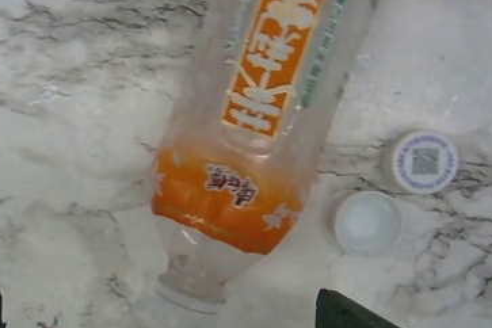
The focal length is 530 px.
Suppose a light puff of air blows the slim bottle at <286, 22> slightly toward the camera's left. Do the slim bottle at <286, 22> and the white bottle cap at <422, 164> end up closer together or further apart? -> further apart
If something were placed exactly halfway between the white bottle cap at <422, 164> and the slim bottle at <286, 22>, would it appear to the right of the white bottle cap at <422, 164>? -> no
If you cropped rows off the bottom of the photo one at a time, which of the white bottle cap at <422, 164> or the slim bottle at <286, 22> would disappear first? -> the white bottle cap
